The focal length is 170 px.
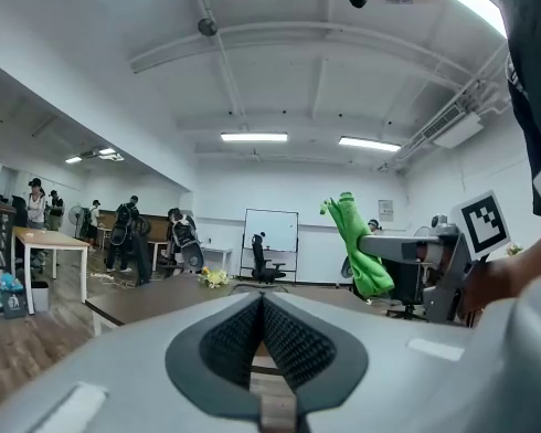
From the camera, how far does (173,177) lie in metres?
3.099

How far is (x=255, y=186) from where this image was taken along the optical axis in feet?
13.285

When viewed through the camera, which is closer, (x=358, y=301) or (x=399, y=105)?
(x=358, y=301)

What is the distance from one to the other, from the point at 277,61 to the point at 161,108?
221.6cm

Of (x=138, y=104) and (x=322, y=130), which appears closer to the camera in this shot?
(x=138, y=104)

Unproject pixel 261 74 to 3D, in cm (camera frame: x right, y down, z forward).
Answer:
(-11.0, -212.0, 201.3)

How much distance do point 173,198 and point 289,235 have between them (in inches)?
128.56

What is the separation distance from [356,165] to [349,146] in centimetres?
71.4

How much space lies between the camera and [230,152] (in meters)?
3.767

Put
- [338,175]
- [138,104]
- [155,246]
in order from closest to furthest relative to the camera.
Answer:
[138,104] < [155,246] < [338,175]

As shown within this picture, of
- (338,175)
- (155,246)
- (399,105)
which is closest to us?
(399,105)

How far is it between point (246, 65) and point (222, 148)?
2.166 meters

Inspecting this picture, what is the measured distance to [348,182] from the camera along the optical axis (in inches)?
153.95

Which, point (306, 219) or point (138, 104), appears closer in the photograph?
point (138, 104)

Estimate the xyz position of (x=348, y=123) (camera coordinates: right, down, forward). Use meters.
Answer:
(1.505, -1.766, 2.777)

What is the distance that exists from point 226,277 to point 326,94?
2992 mm

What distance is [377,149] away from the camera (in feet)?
11.220

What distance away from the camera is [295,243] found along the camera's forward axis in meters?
3.567

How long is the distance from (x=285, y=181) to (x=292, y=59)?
261.4 centimetres

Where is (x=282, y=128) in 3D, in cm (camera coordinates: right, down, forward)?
(24.4, -173.0, 303.8)

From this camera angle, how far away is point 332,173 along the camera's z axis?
3965 millimetres

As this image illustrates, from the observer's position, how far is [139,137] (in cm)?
203.3

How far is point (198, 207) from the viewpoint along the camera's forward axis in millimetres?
4047
